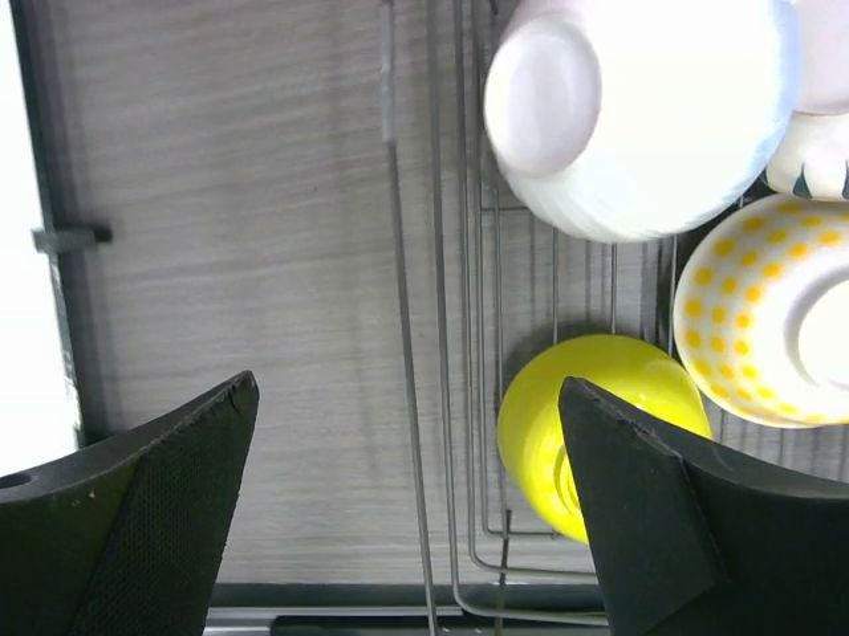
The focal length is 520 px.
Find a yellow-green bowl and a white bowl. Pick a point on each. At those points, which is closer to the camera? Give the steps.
Yellow-green bowl: at (533, 414), depth ≈ 25.5 cm
White bowl: at (624, 114), depth ≈ 16.5 cm
Comparison: 16.5 < 25.5
Closer: white bowl
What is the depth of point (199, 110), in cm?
30.7
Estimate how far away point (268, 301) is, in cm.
32.6
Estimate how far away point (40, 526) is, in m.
0.062
